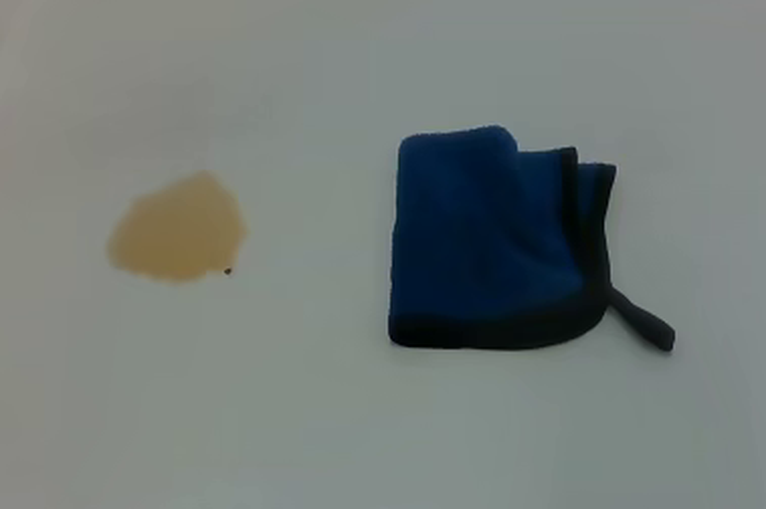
If the robot was trying to centre the stain at (178, 229), did its aim overshoot to the left?
No.
If I tell a helper to swap the rag at (484, 235) with the stain at (178, 229), in which direction would they carry the rag at (484, 235) across the image, right or left?
Left.
